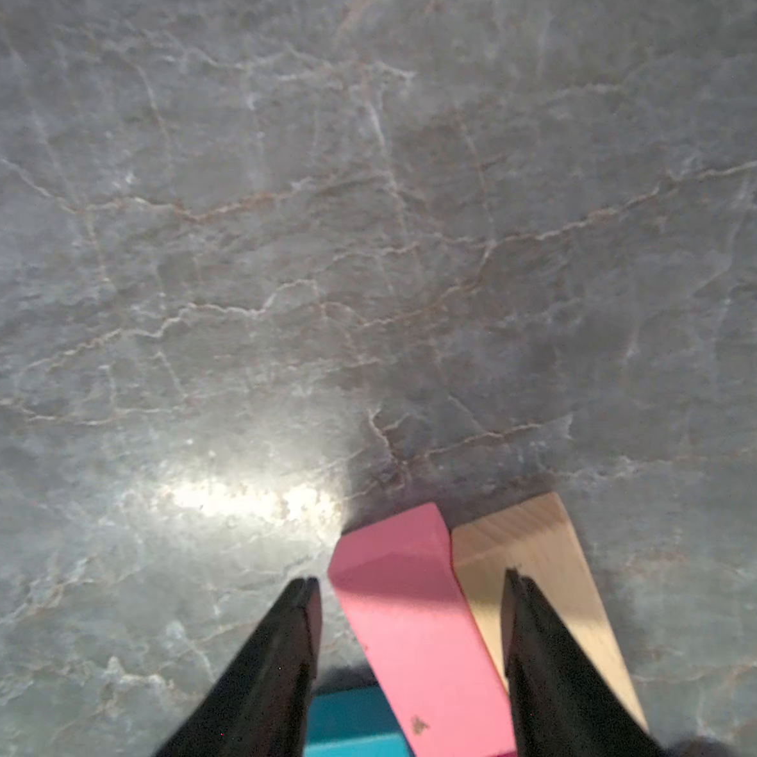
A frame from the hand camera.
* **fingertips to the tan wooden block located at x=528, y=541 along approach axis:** 0.009 meters
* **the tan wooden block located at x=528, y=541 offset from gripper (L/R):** right 0.028 meters
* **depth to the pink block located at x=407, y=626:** 0.099 meters
